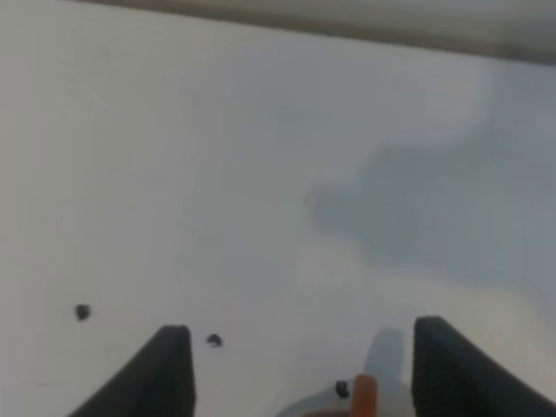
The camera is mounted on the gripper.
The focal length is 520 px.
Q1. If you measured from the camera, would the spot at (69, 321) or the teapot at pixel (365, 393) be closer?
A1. the teapot at pixel (365, 393)

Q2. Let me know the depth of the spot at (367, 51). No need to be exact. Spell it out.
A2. thirty-two centimetres

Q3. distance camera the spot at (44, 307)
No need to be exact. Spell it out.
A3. thirty centimetres

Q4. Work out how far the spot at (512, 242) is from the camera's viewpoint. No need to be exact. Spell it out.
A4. twenty-nine centimetres

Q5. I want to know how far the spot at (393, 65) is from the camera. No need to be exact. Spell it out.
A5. thirty-two centimetres

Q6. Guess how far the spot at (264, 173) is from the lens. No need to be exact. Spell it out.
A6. thirty-one centimetres

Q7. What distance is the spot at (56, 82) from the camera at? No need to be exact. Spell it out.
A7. thirty-three centimetres

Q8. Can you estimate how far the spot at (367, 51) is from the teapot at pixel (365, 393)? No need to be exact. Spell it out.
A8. twenty centimetres

